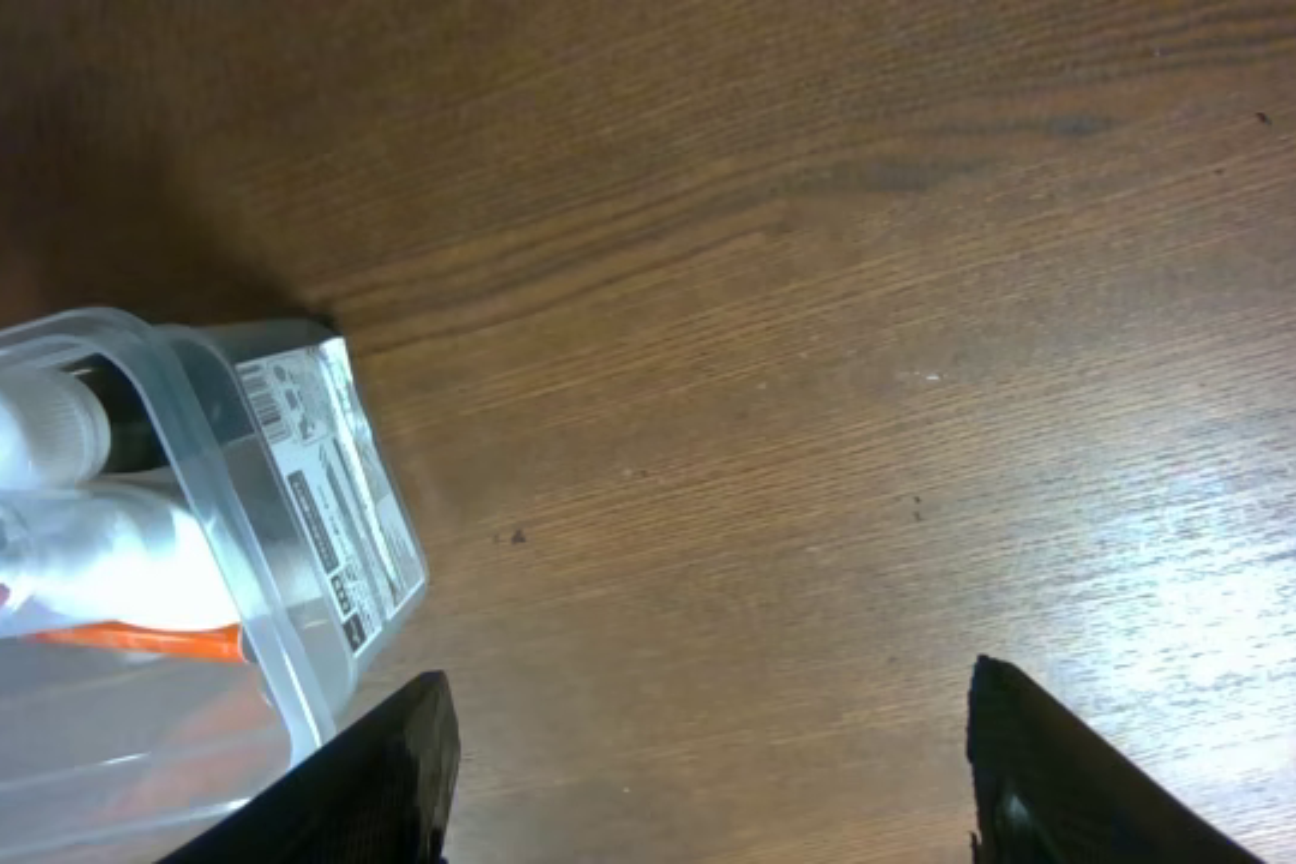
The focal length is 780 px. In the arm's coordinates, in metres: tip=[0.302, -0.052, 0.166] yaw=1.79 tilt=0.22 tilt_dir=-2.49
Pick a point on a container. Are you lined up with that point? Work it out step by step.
Container: at (99, 747)
Where the gripper would land: (732, 415)
Error right in the picture: about -0.268 m
Error up in the picture: about -0.154 m
Picture right, in the arm's axes = (cos(yaw), sin(yaw)) = (cos(1.79), sin(1.79)) = (-0.217, 0.976)
Picture up, in the arm's axes = (-sin(yaw), cos(yaw)) = (-0.976, -0.217)
Move = error right * picture right + error up * picture up = -0.268 * (-0.217, 0.976) + (-0.154) * (-0.976, -0.217) = (0.208, -0.228) m
Goal = tip + move = (0.302, -0.052) + (0.208, -0.228) = (0.510, -0.280) m
Distance to move = sqrt(0.208^2 + (-0.228)^2) = 0.309 m
Lined up (within 0.02 m)? 0.309 >= 0.02, so no
